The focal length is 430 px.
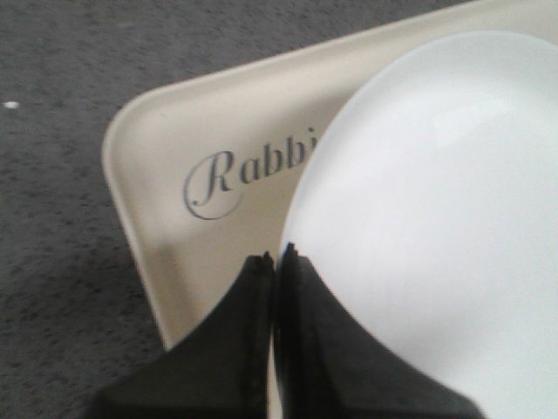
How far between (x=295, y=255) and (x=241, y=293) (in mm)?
26

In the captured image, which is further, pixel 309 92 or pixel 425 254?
pixel 309 92

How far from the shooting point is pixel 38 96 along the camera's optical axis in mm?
208

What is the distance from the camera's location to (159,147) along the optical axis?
8.35 inches

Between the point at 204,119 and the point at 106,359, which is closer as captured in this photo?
the point at 106,359

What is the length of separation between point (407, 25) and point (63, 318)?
0.798ft

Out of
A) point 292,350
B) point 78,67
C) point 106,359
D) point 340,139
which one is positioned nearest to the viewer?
point 292,350

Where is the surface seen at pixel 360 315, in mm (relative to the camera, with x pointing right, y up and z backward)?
(31, -48, -166)

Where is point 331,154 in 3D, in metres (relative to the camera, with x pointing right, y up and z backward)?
(0.019, 0.013, -0.157)

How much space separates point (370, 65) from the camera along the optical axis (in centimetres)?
25.3

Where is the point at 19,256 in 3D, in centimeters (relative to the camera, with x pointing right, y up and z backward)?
(-11.3, -2.9, -18.7)

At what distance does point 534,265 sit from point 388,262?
0.237ft

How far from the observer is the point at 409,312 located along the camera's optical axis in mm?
173

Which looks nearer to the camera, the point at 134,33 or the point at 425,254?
the point at 425,254

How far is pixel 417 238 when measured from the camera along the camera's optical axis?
0.569 ft

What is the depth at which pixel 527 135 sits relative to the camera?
0.614 ft

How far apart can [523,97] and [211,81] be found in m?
0.144

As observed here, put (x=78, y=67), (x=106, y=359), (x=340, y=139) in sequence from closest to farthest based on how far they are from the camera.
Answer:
(x=340, y=139), (x=106, y=359), (x=78, y=67)

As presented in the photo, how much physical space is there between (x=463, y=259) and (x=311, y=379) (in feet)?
0.432

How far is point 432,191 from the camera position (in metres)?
0.175

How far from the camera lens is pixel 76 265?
19.1 centimetres

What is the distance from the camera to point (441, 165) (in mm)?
175
